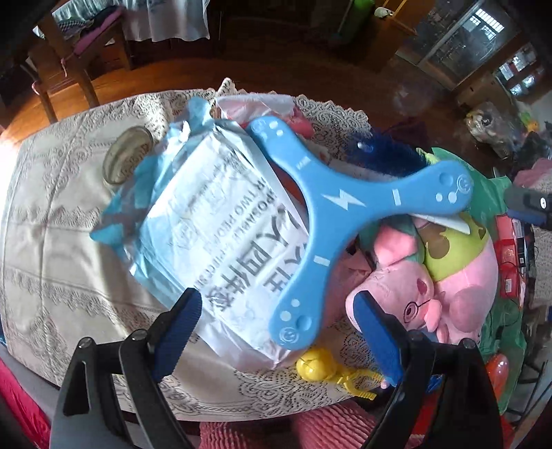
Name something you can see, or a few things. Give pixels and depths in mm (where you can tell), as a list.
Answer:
- light blue three-armed boomerang (331, 204): 191 mm
- lace-covered table (69, 242)
- yellow toy (321, 368): 224 mm
- glass jar (126, 159)
- pink pig plush (431, 287): 184 mm

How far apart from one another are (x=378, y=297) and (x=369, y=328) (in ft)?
0.33

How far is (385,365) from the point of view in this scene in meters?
0.07

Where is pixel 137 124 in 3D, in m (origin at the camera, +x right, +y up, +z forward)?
(-0.244, 0.192, 0.276)

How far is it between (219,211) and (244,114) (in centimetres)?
14.6

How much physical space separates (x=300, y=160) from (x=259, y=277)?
126 mm

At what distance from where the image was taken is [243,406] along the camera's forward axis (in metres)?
0.23

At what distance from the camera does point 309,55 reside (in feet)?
3.48

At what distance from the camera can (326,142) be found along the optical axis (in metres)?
0.34

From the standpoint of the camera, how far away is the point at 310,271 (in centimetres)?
19.2

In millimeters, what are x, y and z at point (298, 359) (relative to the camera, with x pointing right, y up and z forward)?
(30, -169, 252)

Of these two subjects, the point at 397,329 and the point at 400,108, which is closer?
the point at 397,329

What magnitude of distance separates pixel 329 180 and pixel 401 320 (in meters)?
0.15

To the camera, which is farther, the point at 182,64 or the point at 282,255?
the point at 182,64

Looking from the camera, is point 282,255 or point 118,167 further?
point 118,167

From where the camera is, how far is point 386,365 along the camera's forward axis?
66 mm

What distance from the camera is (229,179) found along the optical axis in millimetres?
210

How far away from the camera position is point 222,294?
22.7 centimetres
